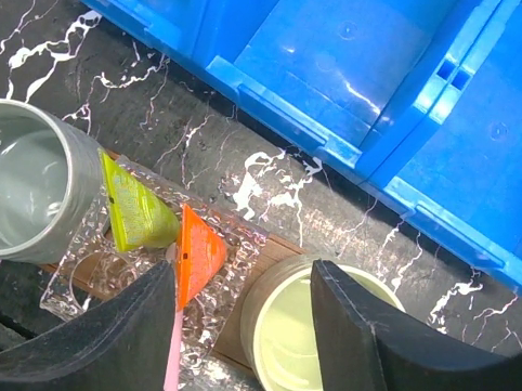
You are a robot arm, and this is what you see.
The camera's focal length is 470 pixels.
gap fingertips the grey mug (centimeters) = 26.0
